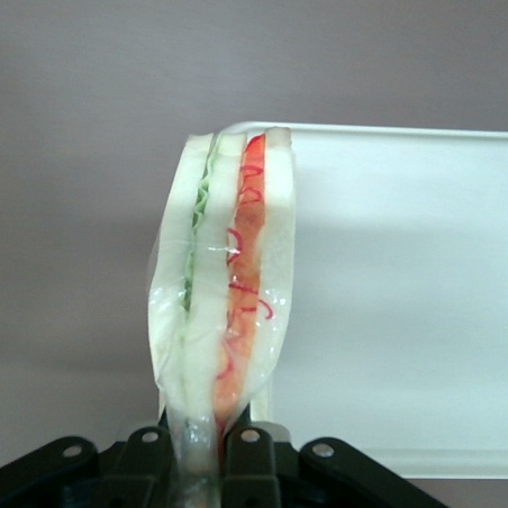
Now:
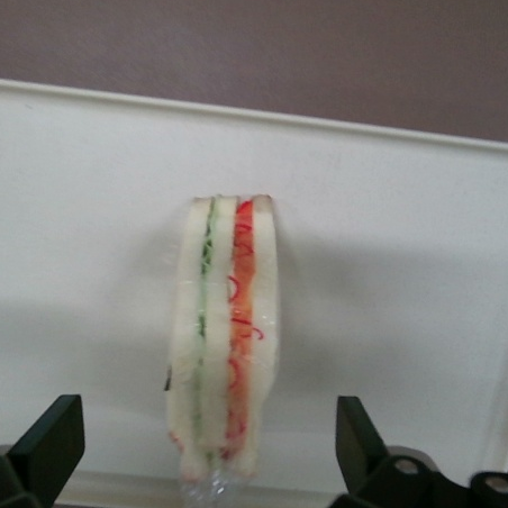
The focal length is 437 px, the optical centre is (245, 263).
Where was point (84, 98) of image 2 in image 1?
[339, 132]
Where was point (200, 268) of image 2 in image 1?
moved
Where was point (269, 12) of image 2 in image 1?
[497, 47]
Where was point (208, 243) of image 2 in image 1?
moved
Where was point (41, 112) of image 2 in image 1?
[301, 147]
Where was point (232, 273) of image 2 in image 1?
moved
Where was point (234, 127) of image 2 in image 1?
[463, 147]
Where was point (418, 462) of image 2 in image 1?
on the gripper
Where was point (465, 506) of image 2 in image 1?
on the gripper
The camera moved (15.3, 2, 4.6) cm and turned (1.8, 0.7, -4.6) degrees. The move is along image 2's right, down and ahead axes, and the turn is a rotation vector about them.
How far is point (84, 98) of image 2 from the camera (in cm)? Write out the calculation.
Match in image 1: (339, 132)
Lens distortion: small
Without the rotation = (339, 132) rotated by (-1.8, -0.7, 4.6) degrees = (342, 155)
Shift in x = 342 - 84 = 258 px
Pixels from centre = 342 - 245 = 97 px
Depth = (focal length · move right - pixels from centre · move ahead) / shift = (437 · 15.3 - 97 · 4.6) / 258 = (6686.1 - 446.2) / 258 = 6239.9 / 258 = 24.2 cm
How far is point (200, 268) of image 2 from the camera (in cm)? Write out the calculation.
Match in image 1: it moved, so can't triangulate
Estimated depth ≈ 21.0 cm
